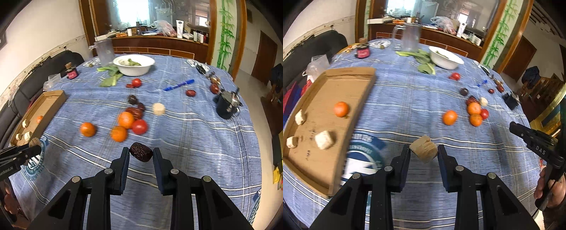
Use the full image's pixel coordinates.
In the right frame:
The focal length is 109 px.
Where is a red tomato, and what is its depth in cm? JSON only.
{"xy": [484, 113], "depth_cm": 25.9}
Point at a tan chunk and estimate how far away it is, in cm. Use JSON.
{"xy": [424, 149], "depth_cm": 10.5}
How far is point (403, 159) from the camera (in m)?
0.086
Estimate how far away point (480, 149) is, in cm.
21.6
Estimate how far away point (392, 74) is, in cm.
30.4
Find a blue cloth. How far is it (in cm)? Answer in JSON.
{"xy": [417, 98], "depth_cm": 26.2}
